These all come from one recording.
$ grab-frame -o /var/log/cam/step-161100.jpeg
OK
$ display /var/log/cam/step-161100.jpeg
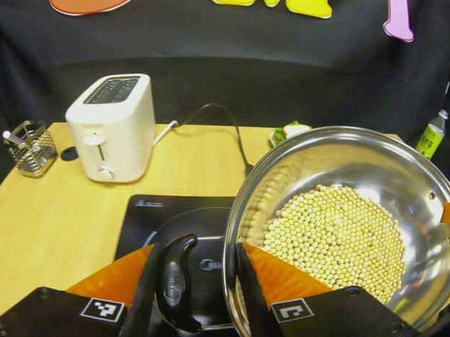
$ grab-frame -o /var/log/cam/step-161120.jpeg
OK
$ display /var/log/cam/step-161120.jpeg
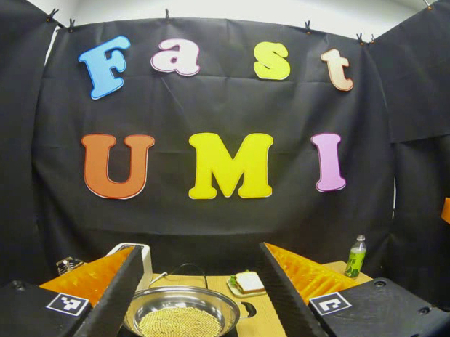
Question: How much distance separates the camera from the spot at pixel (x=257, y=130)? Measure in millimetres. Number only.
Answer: 1020

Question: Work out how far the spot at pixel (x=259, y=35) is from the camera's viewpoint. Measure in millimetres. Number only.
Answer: 1046

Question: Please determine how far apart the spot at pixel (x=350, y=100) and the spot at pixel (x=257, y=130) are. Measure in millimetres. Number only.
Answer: 588

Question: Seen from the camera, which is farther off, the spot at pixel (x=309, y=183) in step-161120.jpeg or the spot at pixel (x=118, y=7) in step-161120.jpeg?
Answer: spot at pixel (x=118, y=7) in step-161120.jpeg

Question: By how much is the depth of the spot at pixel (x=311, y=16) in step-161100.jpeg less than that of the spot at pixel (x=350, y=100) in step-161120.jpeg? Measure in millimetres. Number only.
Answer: 585

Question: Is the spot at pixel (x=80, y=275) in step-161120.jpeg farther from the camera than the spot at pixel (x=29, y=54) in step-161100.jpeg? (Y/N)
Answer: N

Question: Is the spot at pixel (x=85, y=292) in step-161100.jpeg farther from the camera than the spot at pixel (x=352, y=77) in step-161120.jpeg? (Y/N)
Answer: N

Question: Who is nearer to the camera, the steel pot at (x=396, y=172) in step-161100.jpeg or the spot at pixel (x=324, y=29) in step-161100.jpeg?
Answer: steel pot at (x=396, y=172) in step-161100.jpeg

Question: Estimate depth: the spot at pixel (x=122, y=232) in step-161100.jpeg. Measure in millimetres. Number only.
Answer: 278

